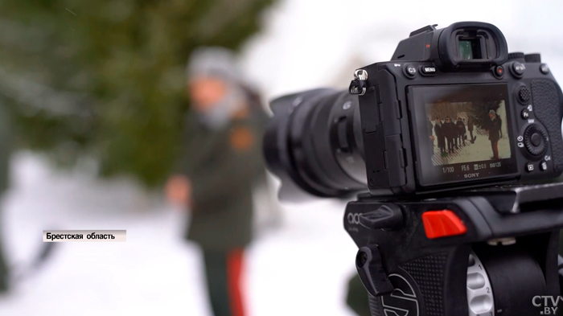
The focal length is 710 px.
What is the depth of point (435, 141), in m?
0.427
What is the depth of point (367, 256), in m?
0.444
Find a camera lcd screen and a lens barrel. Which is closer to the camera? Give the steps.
Camera lcd screen: pixel (462, 133), depth ≈ 43.7 cm
Lens barrel: pixel (316, 145), depth ≈ 55.1 cm
Depths: 43.7 < 55.1
Answer: camera lcd screen
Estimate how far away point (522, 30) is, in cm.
69.1
